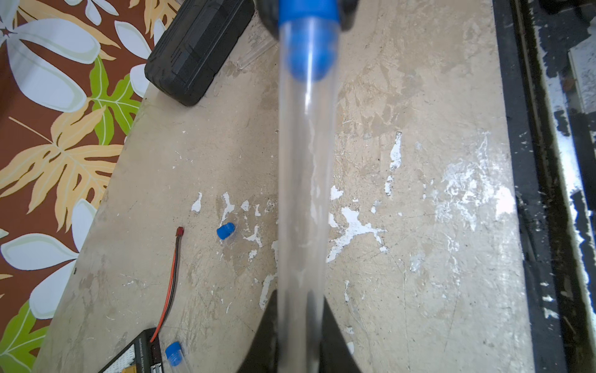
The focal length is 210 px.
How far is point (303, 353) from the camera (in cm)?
6.4
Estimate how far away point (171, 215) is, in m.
0.353
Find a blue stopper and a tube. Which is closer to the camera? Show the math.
Blue stopper: at (226, 229), depth ≈ 27.9 cm
Tube: at (309, 35), depth ≈ 4.7 cm
Depths: 4.7 < 27.9
Closer: tube
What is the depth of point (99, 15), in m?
0.486
